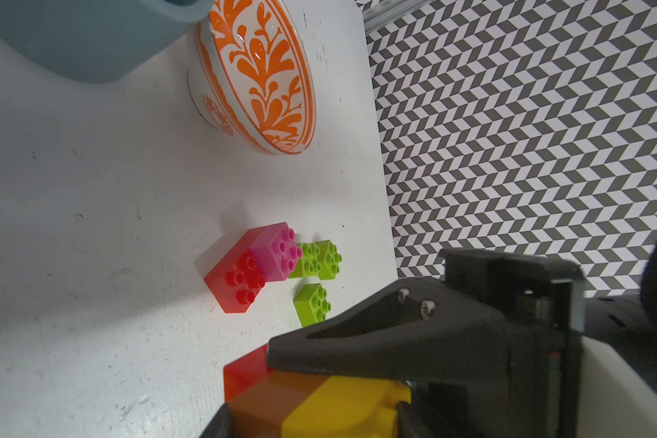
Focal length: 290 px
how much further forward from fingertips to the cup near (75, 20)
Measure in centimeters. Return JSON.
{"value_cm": 7.2}
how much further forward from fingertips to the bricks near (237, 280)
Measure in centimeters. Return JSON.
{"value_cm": 11.0}
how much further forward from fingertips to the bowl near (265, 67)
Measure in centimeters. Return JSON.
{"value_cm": 22.2}
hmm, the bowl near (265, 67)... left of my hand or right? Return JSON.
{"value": "left"}
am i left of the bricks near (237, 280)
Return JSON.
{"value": false}
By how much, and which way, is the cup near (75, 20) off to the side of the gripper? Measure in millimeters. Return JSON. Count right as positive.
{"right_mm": -86}
